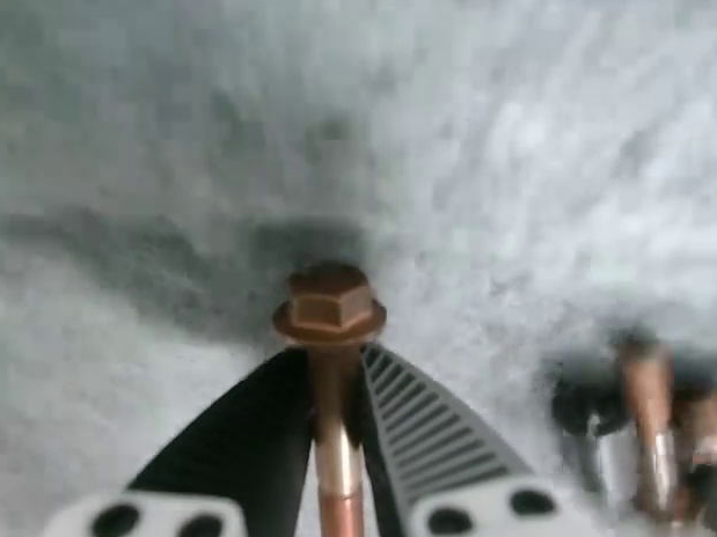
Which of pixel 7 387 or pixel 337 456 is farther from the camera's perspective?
pixel 7 387

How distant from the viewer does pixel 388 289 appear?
0.11m

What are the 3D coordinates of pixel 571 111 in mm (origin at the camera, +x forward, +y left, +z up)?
(81, -33, 24)

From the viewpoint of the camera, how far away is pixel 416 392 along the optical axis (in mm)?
100

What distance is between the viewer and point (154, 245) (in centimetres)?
10.3

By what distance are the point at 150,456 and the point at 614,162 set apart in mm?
142

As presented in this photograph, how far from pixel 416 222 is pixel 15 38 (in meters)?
0.07

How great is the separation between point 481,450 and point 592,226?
0.04 m

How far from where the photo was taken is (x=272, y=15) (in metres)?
0.07

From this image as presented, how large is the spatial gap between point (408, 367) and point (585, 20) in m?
0.07

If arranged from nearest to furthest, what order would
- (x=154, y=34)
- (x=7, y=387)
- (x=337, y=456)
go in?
(x=154, y=34), (x=337, y=456), (x=7, y=387)

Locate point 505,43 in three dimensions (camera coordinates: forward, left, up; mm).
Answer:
(74, -21, 32)

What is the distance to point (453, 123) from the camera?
0.08m

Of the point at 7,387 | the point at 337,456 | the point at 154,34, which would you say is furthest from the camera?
the point at 7,387

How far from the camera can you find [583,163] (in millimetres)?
86

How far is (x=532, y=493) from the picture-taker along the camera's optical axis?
0.07m

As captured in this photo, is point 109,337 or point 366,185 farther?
point 109,337

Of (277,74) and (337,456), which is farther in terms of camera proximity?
(337,456)

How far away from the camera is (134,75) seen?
0.08 metres

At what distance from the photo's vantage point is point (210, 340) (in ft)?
0.39

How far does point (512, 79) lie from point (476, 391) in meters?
0.08

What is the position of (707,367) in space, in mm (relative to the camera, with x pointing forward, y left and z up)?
(118, -79, -22)

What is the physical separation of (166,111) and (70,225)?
0.03 meters
